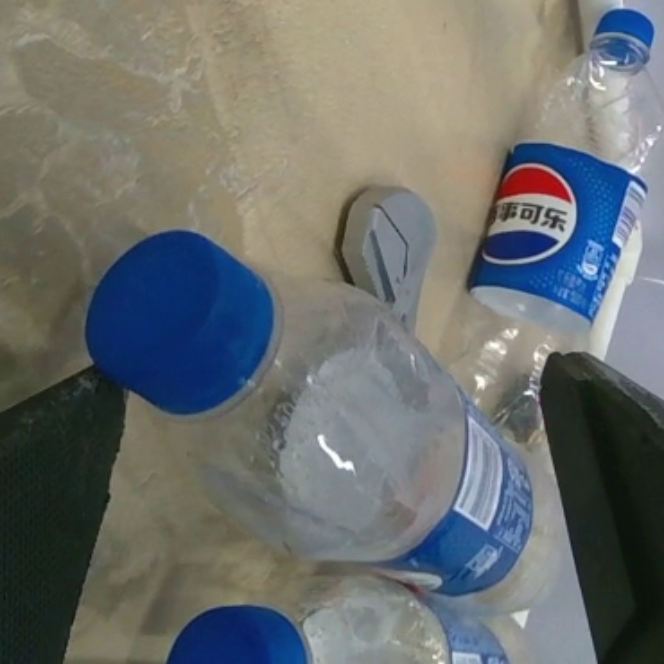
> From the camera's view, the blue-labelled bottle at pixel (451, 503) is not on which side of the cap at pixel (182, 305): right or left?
left
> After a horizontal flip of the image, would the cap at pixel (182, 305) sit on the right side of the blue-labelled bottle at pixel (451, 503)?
yes
